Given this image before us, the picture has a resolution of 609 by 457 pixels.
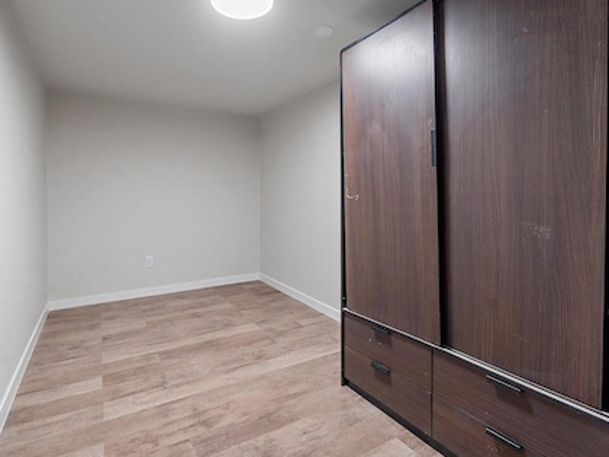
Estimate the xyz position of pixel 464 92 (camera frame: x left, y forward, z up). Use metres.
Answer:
(-0.68, 1.40, 0.60)

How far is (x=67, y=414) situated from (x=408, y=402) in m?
1.85

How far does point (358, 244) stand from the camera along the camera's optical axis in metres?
1.96

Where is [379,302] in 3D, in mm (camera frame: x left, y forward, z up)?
(-398, 1876, -397)

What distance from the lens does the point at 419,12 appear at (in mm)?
1500

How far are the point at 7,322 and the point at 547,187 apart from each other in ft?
8.82

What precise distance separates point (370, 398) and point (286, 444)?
60cm

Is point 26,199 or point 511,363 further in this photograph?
point 26,199

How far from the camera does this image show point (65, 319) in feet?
9.91

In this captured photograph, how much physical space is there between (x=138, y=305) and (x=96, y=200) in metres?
1.26

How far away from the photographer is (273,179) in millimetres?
4131

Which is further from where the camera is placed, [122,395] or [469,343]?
[122,395]

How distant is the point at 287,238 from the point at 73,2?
2936mm

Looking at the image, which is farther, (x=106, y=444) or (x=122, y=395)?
(x=122, y=395)

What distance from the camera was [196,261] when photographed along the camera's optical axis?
4102 mm

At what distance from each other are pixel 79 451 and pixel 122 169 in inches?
111

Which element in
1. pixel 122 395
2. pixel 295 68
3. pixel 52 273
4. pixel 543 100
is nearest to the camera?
pixel 543 100

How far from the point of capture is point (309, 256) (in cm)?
359

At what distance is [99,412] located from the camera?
5.86ft

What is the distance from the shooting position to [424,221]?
160cm

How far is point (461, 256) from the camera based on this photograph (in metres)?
1.50

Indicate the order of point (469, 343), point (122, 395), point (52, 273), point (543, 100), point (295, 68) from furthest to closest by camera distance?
1. point (52, 273)
2. point (295, 68)
3. point (122, 395)
4. point (469, 343)
5. point (543, 100)

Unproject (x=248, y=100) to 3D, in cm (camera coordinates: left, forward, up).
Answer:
(67, 354, 150)
